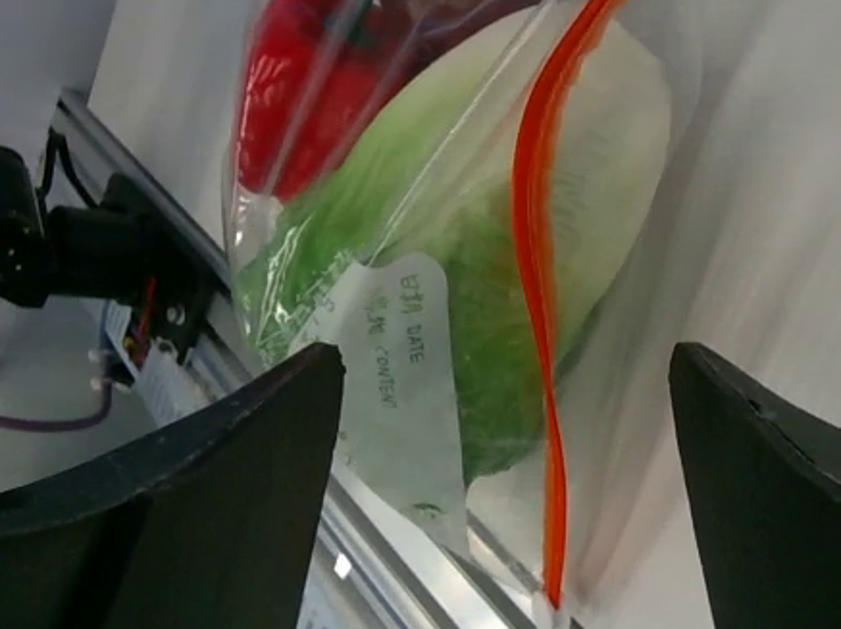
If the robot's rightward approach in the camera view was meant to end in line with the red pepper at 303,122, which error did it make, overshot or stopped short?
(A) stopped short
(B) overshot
B
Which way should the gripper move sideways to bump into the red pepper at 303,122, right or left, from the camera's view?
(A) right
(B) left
B
